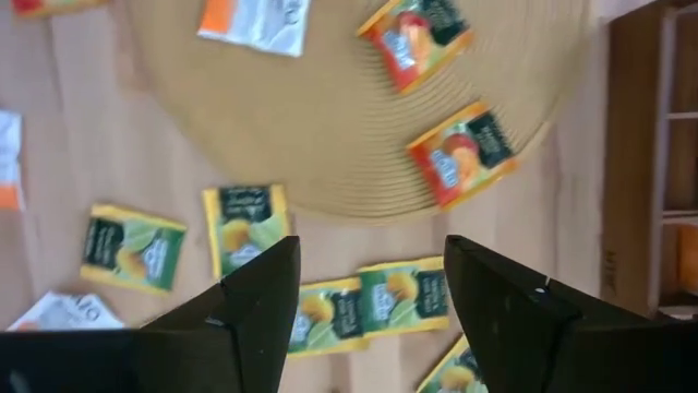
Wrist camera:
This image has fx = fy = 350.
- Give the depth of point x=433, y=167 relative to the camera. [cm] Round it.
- 29 centimeters
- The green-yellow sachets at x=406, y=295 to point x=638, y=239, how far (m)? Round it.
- 0.19 meters
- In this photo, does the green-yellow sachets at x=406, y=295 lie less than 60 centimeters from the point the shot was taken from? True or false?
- True
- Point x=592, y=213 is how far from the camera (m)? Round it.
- 0.31 meters
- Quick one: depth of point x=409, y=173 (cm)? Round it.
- 30 centimeters
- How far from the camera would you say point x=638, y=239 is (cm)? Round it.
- 28 centimeters
